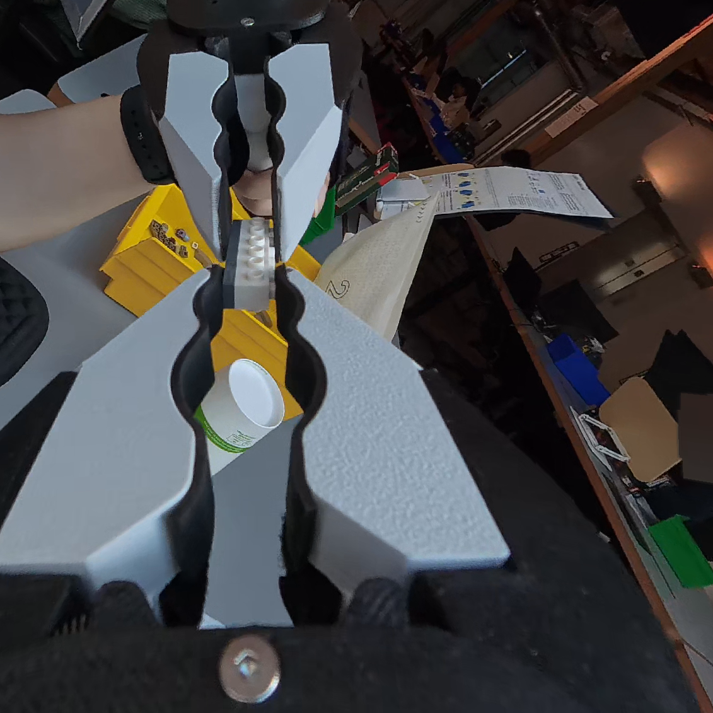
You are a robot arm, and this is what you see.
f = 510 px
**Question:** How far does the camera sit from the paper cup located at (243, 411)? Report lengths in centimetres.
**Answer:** 37.8 centimetres

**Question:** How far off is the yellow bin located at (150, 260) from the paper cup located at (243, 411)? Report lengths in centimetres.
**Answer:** 18.5 centimetres

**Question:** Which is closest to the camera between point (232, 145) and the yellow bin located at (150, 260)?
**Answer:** Point (232, 145)

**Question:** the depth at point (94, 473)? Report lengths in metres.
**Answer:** 0.070 metres

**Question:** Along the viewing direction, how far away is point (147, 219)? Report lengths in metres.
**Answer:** 0.523 metres

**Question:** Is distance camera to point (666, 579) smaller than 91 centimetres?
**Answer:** No

